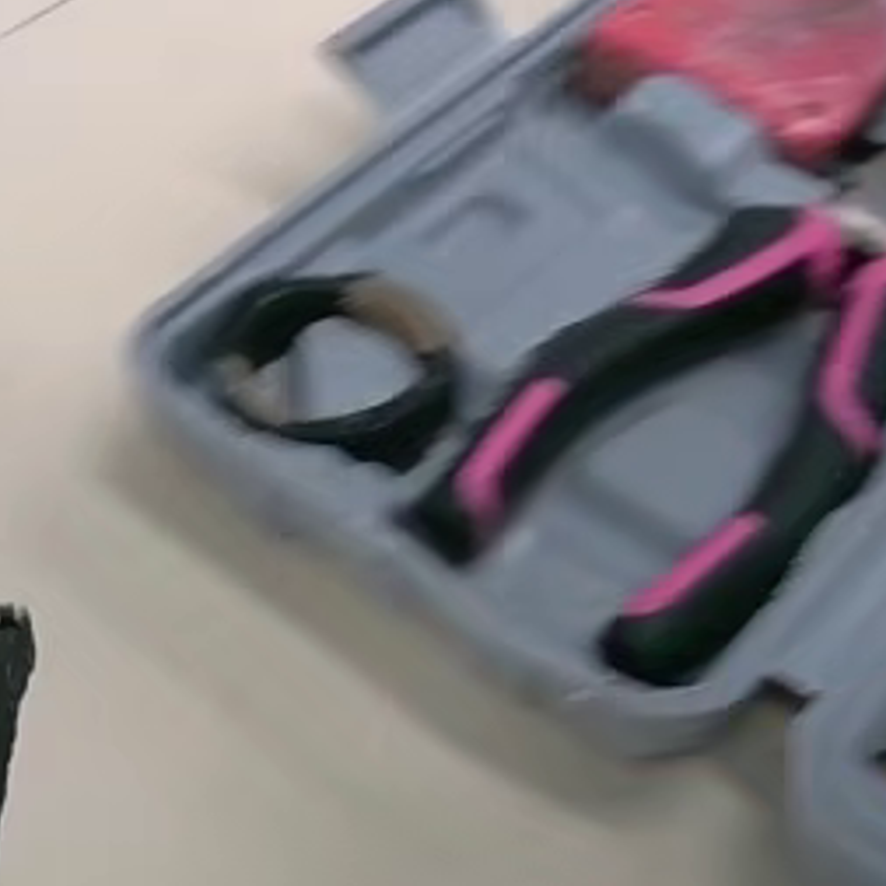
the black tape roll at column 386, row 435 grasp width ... 0.044m
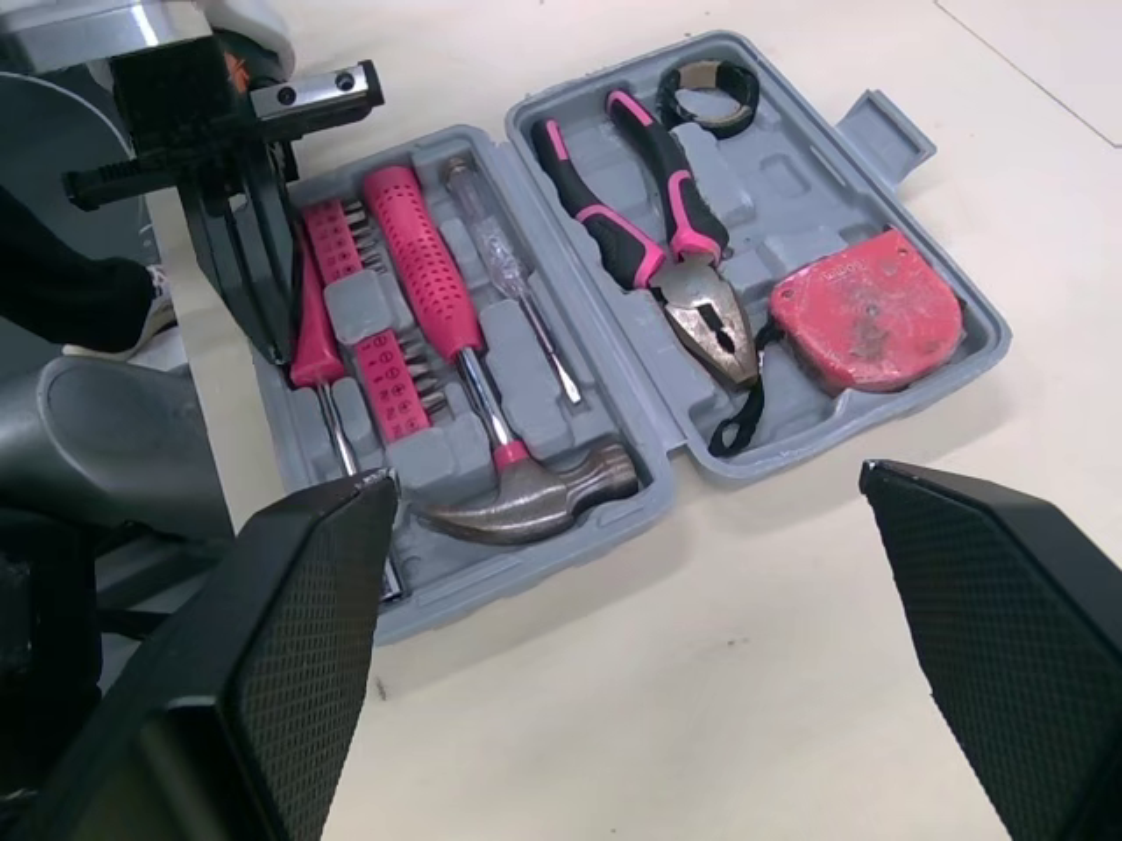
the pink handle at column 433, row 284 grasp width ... 0.020m
